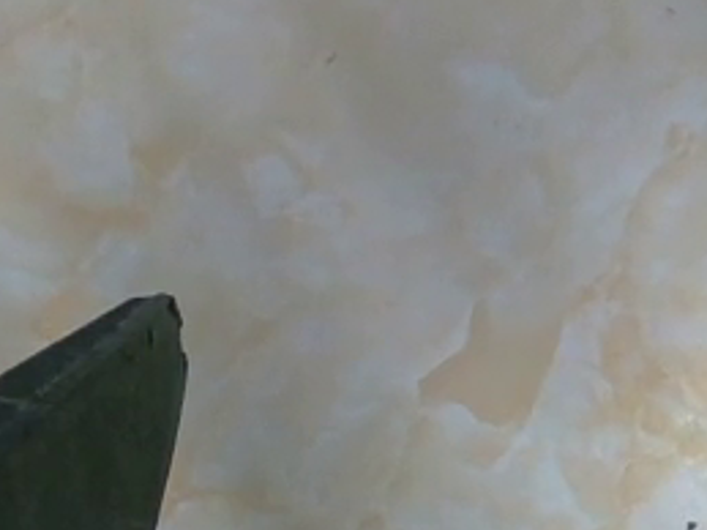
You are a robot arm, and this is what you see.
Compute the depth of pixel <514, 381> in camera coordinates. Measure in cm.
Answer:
Roughly 32.1 cm from the viewpoint.
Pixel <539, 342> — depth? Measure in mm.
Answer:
It's about 319 mm away.
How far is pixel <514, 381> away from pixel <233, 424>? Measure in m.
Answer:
~0.079 m
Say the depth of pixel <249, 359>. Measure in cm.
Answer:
Roughly 33.3 cm from the viewpoint.
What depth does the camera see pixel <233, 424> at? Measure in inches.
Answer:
Roughly 13.2 in.
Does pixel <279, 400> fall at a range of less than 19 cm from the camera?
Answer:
no
